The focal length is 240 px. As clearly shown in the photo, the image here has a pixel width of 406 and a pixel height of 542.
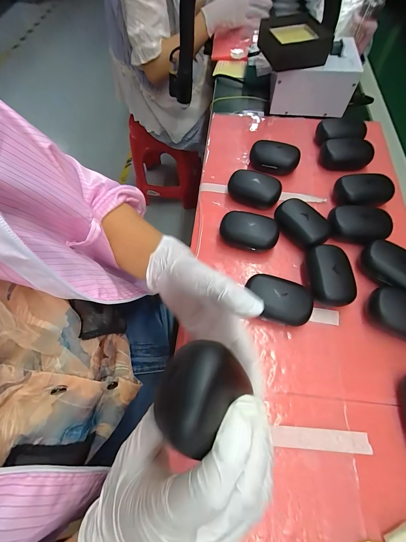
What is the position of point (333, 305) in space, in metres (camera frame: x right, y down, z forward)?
(0.172, 0.046, 0.313)

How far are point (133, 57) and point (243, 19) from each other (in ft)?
1.101

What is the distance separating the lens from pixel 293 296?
291 millimetres

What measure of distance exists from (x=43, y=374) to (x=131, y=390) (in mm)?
110

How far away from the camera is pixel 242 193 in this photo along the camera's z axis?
39.1 cm

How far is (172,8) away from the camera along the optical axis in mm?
675

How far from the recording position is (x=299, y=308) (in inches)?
11.24

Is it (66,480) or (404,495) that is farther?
(404,495)

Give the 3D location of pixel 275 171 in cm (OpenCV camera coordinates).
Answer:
(12.9, -17.8, 42.2)

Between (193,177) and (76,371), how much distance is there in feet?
4.944

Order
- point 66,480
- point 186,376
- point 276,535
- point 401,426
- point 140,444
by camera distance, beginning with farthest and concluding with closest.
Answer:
point 401,426
point 276,535
point 66,480
point 140,444
point 186,376

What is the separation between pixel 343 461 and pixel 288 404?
71 millimetres

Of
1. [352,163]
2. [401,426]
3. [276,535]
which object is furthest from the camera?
[352,163]

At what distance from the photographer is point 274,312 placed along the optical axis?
0.292 metres

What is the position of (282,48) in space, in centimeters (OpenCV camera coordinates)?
(13.6, -38.0, 40.4)

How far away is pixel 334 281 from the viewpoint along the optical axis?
0.303 metres

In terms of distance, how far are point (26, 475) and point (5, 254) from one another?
0.156m

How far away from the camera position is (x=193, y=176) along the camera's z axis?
1.530 metres

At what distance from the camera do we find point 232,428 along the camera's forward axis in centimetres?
11.7

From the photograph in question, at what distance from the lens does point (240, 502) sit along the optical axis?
114 mm

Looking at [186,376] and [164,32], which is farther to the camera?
[164,32]

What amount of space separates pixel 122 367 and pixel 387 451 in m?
0.297

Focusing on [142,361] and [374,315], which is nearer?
[374,315]
